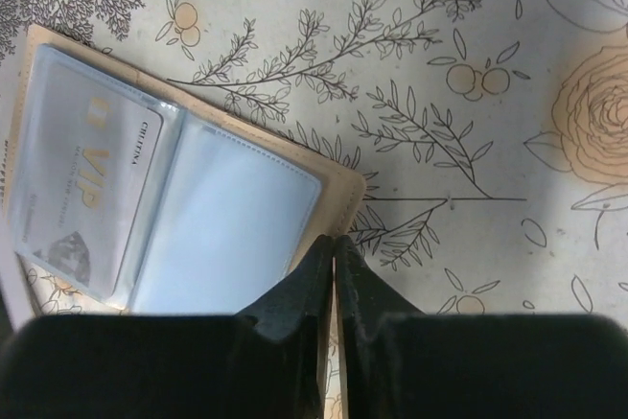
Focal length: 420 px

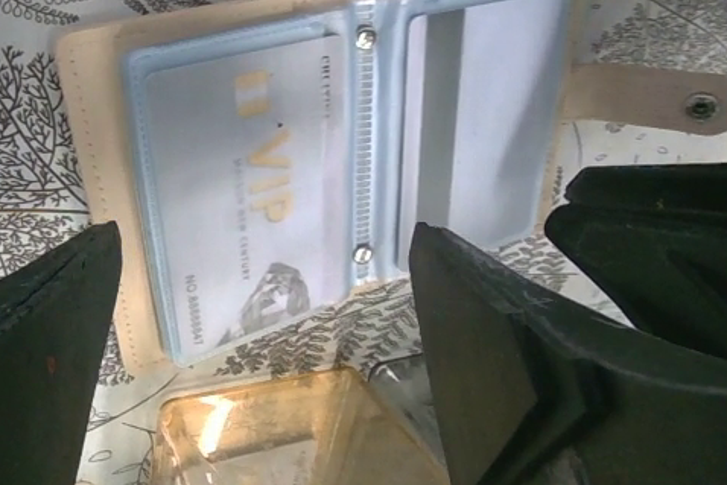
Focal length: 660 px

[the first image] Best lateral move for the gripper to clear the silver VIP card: right.
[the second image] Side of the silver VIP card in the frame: left.
